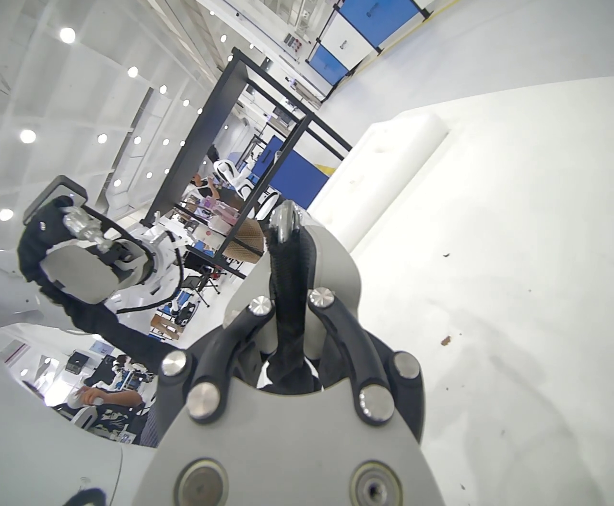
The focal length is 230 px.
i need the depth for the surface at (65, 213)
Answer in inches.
9.7

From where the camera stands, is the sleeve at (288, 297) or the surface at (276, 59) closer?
sleeve at (288, 297)

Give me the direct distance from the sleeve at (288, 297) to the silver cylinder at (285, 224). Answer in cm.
3.3

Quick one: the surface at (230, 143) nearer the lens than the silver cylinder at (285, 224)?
No

